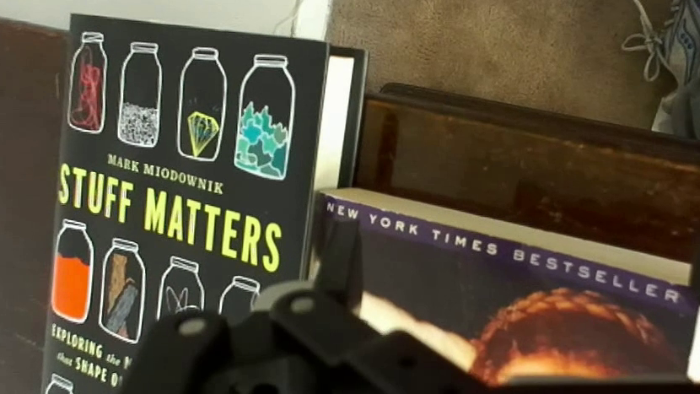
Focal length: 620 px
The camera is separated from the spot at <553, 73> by 999 millimetres.
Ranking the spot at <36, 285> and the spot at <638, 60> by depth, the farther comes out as the spot at <638, 60>.
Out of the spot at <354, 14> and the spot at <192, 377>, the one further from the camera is the spot at <354, 14>.
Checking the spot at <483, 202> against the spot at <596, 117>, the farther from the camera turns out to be the spot at <596, 117>.
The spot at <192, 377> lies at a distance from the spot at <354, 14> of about 1176 millimetres.
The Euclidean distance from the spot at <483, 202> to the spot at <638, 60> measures 840 millimetres.
